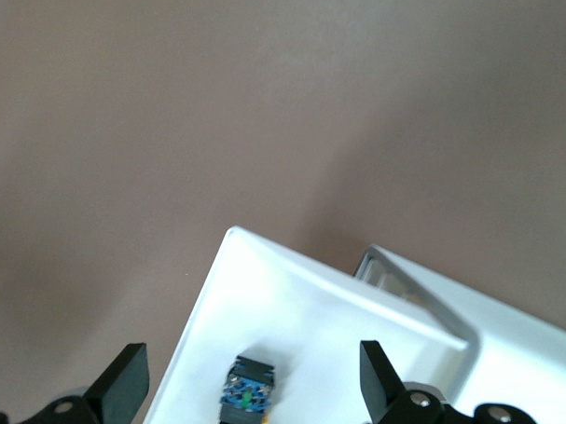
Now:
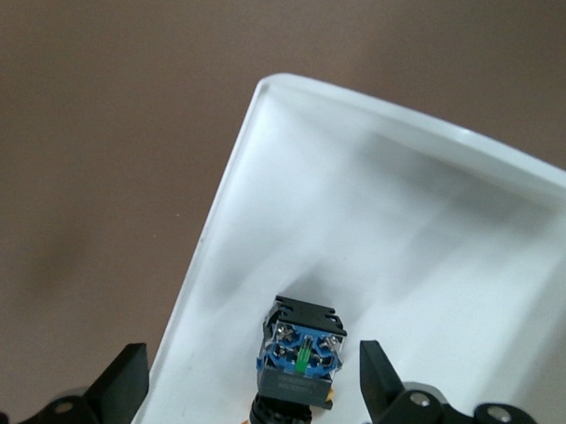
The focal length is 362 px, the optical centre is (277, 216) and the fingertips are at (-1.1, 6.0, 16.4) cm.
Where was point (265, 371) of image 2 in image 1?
[222, 405]
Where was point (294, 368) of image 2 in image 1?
[240, 404]
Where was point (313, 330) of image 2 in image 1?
[253, 381]
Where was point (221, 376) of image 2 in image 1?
[199, 406]
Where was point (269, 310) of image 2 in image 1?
[231, 364]
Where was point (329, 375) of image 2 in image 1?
[263, 410]
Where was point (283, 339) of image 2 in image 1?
[235, 385]
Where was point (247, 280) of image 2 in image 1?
[219, 344]
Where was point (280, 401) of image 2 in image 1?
out of view
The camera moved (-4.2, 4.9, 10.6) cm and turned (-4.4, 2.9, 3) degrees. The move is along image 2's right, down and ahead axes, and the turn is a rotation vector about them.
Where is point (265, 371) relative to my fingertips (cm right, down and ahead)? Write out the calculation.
Match in image 1: (222, 405)
Lens distortion: small
Corrected for the turn = (222, 405) rotated by (4.4, -2.9, -3) degrees = (214, 375)
Shift in x = 214 - 265 = -51 px
Pixels from centre = 214 - 277 = -63 px
Depth = (focal length * move right - pixels from centre * move ahead) / shift = (362 * (-4.2) - (-63) * 10.6) / (-51) = (-1520.4 - (-667.8)) / (-51) = -852.6 / (-51) = 16.7 cm
Right of the camera = (x - centre x) * depth / focal length = (265 - 277) * 16.7 / 362 = -0.6 cm
Down from the camera = (y - centre y) * depth / focal length = (371 - 216) * 16.7 / 362 = 7.2 cm
Offset = (right, down, depth) - fingertips = (-0.6, 7.2, 16.7) - (-1.1, 6.0, 16.4) = (0.5, 1.2, 0.3) cm
Is that point where the fingertips would close? maybe
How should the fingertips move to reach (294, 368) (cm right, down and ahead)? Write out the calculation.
Match in image 1: (240, 404)
Lens distortion: small
Corrected for the turn = (240, 404) rotated by (4.4, -2.9, -3) degrees = (232, 373)
Shift in x = 232 - 294 = -62 px
Pixels from centre = 232 - 277 = -45 px
Depth = (focal length * move right - pixels from centre * move ahead) / shift = (362 * (-4.2) - (-45) * 10.6) / (-62) = (-1520.4 - (-477)) / (-62) = -1043.4 / (-62) = 16.8 cm
Right of the camera = (x - centre x) * depth / focal length = (294 - 277) * 16.8 / 362 = 0.8 cm
Down from the camera = (y - centre y) * depth / focal length = (368 - 216) * 16.8 / 362 = 7.1 cm
Offset = (right, down, depth) - fingertips = (0.8, 7.1, 16.8) - (-1.1, 6.0, 16.4) = (1.9, 1.1, 0.4) cm
Is that point where the fingertips would close? maybe
